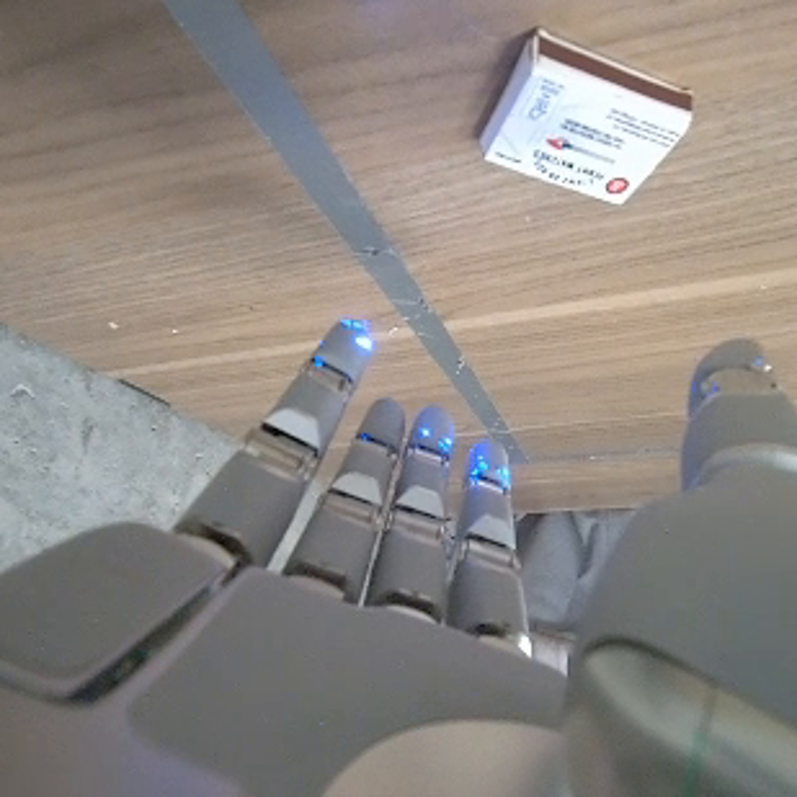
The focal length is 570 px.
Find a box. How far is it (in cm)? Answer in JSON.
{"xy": [589, 119], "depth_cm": 17.5}
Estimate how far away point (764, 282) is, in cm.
27.2
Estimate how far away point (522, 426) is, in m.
0.463
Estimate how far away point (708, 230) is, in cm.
23.7
